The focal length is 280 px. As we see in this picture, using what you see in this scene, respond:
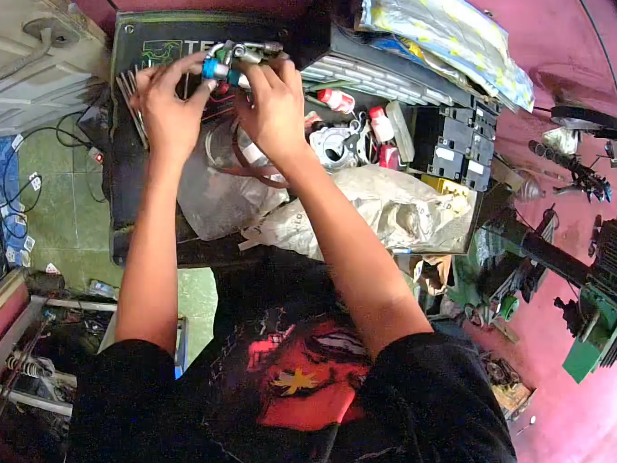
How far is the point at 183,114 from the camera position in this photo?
287 mm

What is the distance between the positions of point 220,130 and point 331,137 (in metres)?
0.203

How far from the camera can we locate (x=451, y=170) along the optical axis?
0.600 meters

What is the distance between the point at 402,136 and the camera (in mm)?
555

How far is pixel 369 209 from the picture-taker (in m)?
0.570

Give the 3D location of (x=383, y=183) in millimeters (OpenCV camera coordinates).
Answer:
(142, -88, 507)

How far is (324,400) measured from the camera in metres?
0.220

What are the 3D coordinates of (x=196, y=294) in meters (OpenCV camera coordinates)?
(-0.584, 0.333, 1.371)

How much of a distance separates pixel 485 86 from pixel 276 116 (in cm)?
32.4

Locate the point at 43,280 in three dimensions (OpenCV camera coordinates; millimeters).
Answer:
(-1328, 242, 938)

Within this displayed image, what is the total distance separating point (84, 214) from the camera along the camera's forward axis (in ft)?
3.334

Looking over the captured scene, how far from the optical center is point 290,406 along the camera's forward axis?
22.5cm

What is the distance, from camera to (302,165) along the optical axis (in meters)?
0.344

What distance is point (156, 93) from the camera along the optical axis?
25.7cm
